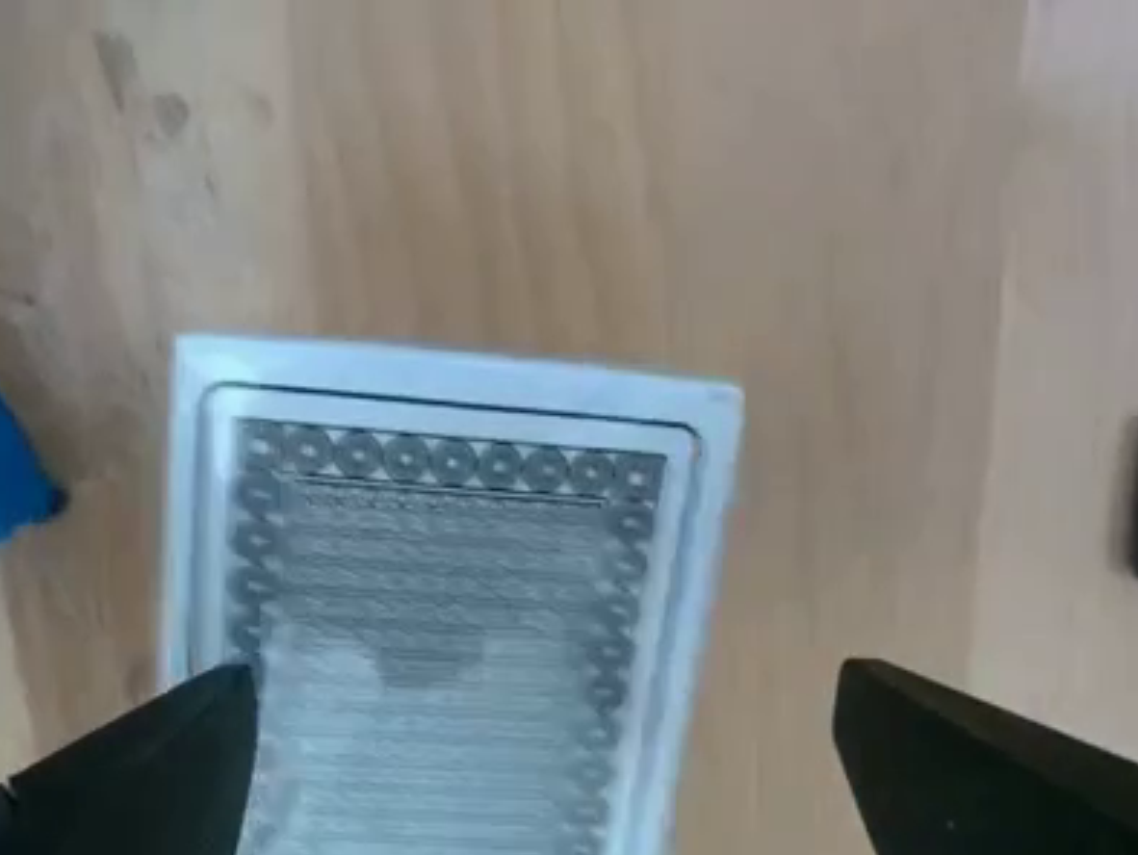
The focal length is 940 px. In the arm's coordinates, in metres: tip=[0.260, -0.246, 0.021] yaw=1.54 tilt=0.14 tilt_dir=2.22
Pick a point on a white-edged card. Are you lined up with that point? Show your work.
White-edged card: at (431, 694)
Where the gripper would land: (537, 689)
Offset right in the image ~ -0.013 m
Offset up in the image ~ 0.000 m
Image right, in the arm's axes = (cos(yaw), sin(yaw)) = (cos(1.54), sin(1.54)) = (0.031, 1.000)
Image up, in the arm's axes = (-sin(yaw), cos(yaw)) = (-1.000, 0.031)
Move = offset right * image right + offset up * image up = -0.013 * (0.031, 1.000) + 0.000 * (-1.000, 0.031) = (0.000, -0.013) m
New position = tip + move = (0.260, -0.246) + (0.000, -0.013) = (0.260, -0.259) m
Length of the move = sqrt(0.000**2 + (-0.013)**2) = 0.013 m
Lined up (within 0.02 m)? 0.013 < 0.02, so yes
